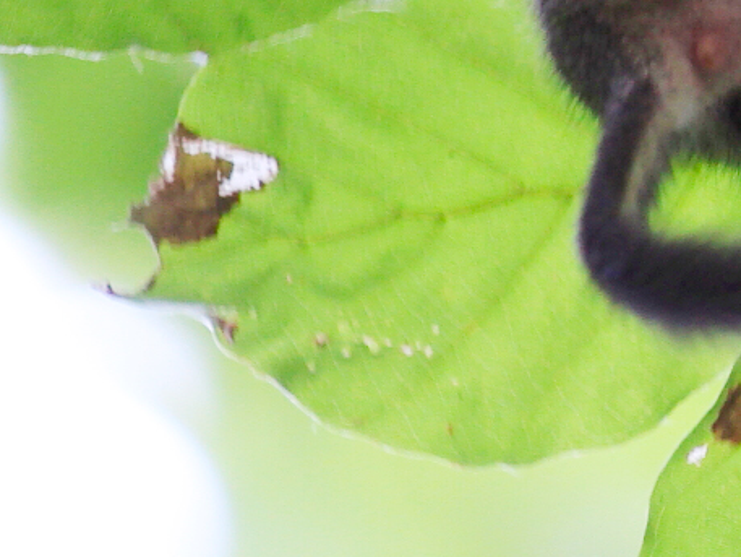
Camera-to-green leaf located at (443, 231) range in mm? No need to be exact. Write numbers in words. Two hundred sixty-five millimetres.
How far does the spot at pixel (362, 54) lie from the point of view of this shot in mm? No need to be exact. Write numbers in words. Two hundred sixty-four millimetres.
Find out if the spot at pixel (647, 289) is farther than 130 millimetres from the camera
Write 1 for yes and 0 for no. 1
What is the distance between the camera and the spot at pixel (448, 309) in mm? No need to be exact. Write numbers in words. Two hundred sixty-four millimetres.
Find the depth of the spot at pixel (723, 262). (in mm) No need to be exact. Write numbers in words. Two hundred forty-four millimetres.
What's the distance between the spot at pixel (647, 289) and the spot at pixel (723, 262) in mm? No need to be exact. Write numbers in words. Eight millimetres.
